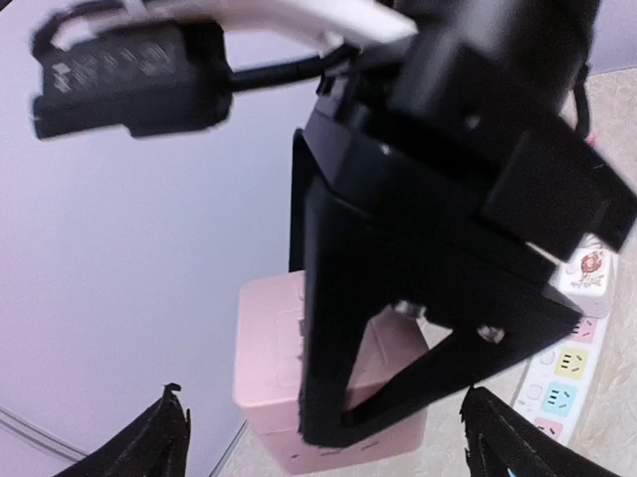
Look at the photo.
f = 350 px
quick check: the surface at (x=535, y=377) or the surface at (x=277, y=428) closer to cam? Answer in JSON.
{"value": "surface at (x=277, y=428)"}
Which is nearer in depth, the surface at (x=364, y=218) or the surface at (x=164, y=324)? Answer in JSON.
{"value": "surface at (x=364, y=218)"}
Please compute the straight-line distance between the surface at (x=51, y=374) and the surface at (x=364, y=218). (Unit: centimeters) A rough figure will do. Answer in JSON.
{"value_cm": 70}
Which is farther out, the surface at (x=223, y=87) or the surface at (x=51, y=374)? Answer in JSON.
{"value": "surface at (x=51, y=374)"}
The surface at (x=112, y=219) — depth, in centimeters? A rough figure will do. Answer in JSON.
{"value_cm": 55}
